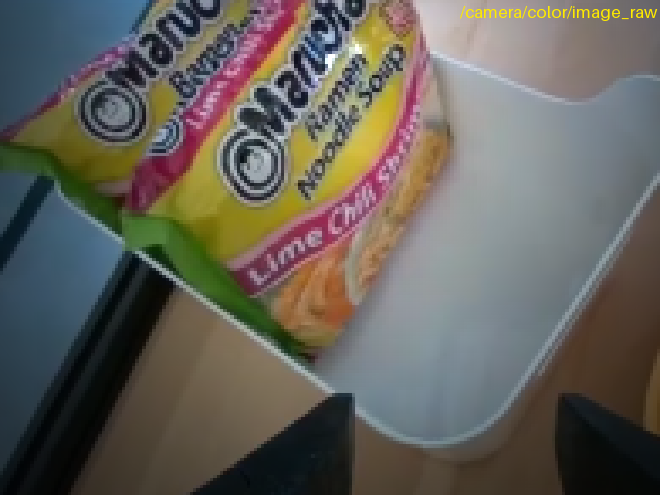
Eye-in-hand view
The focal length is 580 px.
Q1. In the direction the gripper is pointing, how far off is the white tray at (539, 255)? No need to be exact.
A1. About 0.14 m, forward only.

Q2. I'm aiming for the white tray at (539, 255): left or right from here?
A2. From what I can see, right.

